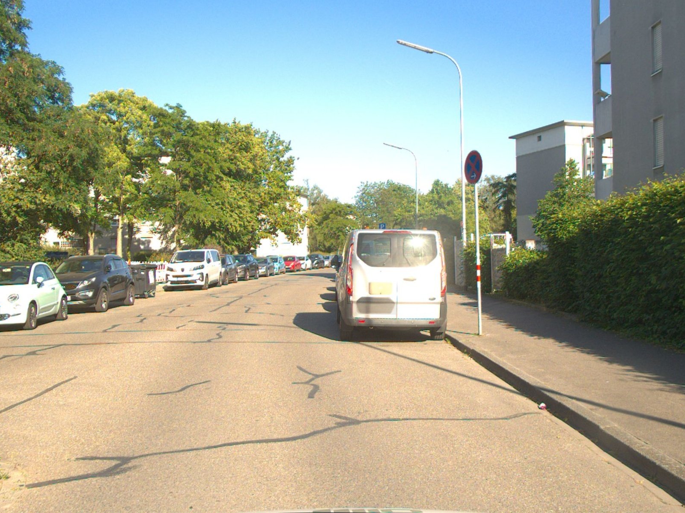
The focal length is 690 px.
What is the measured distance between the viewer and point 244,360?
10.1 metres

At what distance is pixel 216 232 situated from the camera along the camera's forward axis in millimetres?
71512

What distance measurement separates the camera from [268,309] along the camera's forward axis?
1939cm

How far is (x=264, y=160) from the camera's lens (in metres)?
73.7

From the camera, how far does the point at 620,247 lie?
12.0m

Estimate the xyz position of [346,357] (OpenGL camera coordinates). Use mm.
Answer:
(57, -1467, -10531)

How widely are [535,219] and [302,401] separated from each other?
2984 inches

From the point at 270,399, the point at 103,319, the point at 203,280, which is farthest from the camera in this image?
the point at 203,280

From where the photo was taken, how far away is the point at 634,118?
74.2 feet

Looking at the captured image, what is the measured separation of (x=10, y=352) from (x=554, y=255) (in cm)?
1130

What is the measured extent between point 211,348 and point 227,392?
378cm

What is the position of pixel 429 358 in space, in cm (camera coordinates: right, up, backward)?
(129, -146, -1039)

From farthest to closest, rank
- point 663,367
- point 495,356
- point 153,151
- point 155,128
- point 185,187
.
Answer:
point 155,128 > point 185,187 > point 153,151 > point 495,356 > point 663,367

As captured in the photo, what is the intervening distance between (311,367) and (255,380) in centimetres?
126

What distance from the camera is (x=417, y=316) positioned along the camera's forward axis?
476 inches

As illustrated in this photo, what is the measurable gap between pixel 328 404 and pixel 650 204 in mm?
6877

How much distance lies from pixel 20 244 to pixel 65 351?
15.1 m

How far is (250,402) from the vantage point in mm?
7267

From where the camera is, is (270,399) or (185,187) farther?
(185,187)

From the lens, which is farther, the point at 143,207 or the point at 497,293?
the point at 143,207

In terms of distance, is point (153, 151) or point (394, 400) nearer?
point (394, 400)

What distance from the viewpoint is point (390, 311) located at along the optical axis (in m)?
12.1

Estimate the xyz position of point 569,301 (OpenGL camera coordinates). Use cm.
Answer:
(504, -95, -1542)
